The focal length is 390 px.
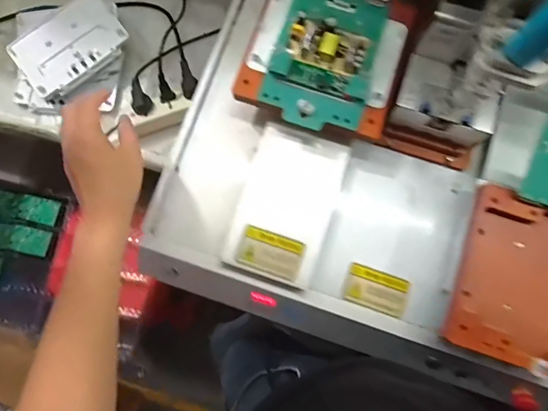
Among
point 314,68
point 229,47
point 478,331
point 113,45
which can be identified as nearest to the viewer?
point 478,331

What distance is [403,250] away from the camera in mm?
538

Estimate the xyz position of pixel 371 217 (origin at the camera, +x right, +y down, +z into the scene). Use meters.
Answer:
(0.134, 0.016, 0.542)

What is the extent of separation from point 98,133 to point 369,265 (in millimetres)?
373

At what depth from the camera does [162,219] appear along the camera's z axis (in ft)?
1.777

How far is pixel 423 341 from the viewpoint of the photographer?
0.514m

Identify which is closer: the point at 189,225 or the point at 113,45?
the point at 189,225

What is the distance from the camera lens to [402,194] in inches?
21.87

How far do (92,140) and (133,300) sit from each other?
24.50 inches

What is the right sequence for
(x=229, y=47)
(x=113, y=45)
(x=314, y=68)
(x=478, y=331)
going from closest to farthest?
(x=478, y=331) < (x=314, y=68) < (x=229, y=47) < (x=113, y=45)

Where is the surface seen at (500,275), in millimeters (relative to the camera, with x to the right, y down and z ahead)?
(278, 85, 484)

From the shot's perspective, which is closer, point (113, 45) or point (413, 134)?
point (413, 134)

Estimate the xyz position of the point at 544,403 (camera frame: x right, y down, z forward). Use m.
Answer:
(0.346, 0.253, 0.512)

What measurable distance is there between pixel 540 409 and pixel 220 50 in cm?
66.1

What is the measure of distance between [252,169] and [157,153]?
9.36 inches

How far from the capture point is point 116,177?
0.416 m

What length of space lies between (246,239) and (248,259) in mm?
27

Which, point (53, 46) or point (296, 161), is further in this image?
point (53, 46)

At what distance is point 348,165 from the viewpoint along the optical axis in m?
0.542

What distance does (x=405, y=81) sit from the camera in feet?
1.598

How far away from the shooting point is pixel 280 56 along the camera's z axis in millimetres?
495

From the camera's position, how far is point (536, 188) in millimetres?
465

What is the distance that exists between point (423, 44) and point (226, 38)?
0.283 meters
